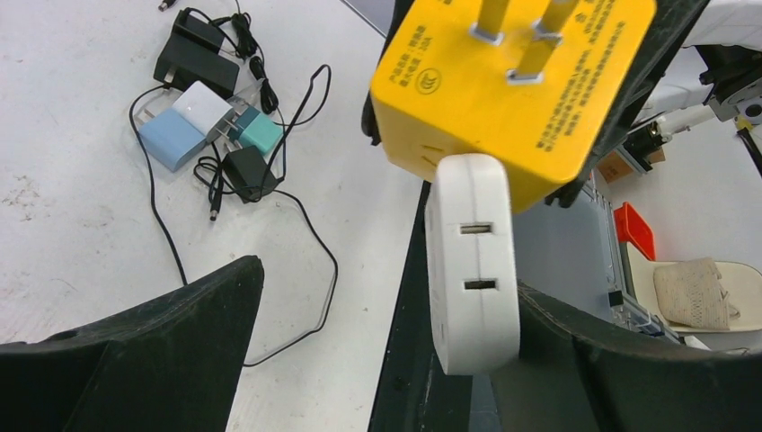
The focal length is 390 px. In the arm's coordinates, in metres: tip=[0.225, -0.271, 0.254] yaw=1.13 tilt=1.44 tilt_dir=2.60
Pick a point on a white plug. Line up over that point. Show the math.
White plug: at (469, 229)
Spot straight below the gripper: (365, 264)
Error right in the picture ≈ -0.011 m, after correcting for the viewing angle (in raw pixels, the point is right of the landing spot)
Error up in the picture ≈ -0.015 m, after correcting for the viewing angle (in raw pixels, the point is above the landing spot)
Picture right, in the arm's axes = (cos(yaw), sin(yaw)) = (cos(1.13), sin(1.13)) = (0.427, 0.904)
Picture up, in the arm's axes = (-sin(yaw), cos(yaw)) = (-0.904, 0.427)
Move = error right * picture right + error up * picture up = -0.011 * (0.427, 0.904) + (-0.015) * (-0.904, 0.427) = (0.009, -0.016) m
Goal = tip + move = (0.225, -0.271) + (0.009, -0.016) = (0.234, -0.287) m
Distance to move = sqrt(0.009^2 + (-0.016)^2) = 0.018 m
Lined up already (within 0.02 m)? 0.018 < 0.02, so yes
